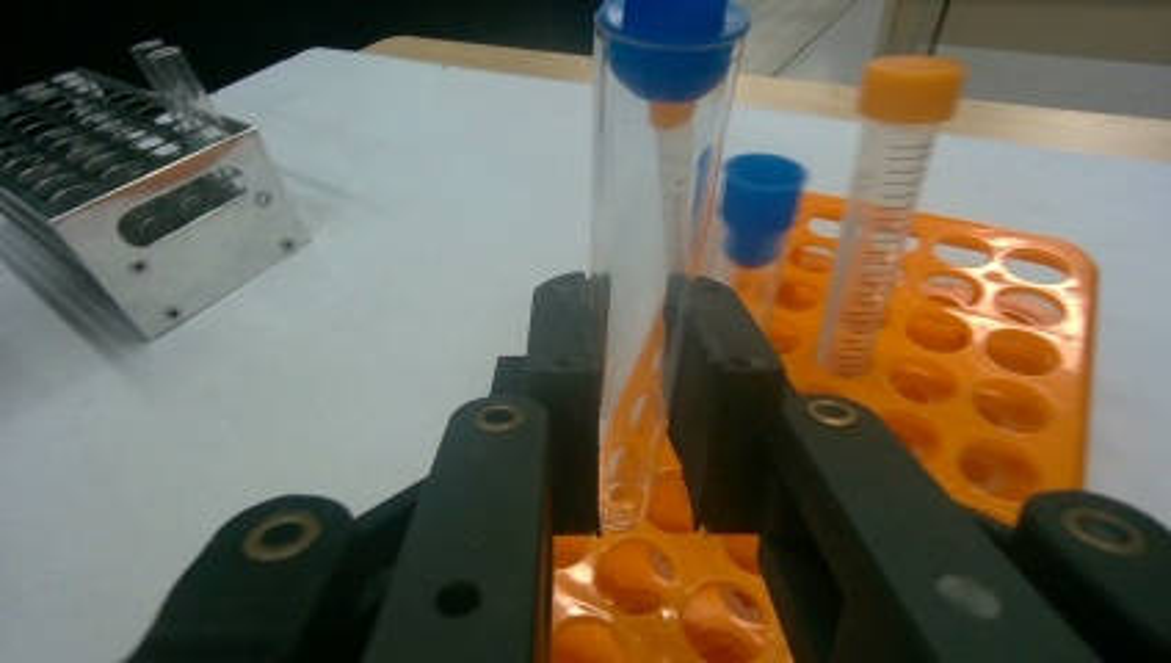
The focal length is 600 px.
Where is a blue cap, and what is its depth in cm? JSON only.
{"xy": [763, 175], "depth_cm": 11.9}
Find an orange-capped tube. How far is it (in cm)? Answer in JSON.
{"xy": [912, 84], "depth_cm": 13.0}
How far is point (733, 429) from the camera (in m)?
0.072
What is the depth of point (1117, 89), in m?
1.325
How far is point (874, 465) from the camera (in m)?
0.062
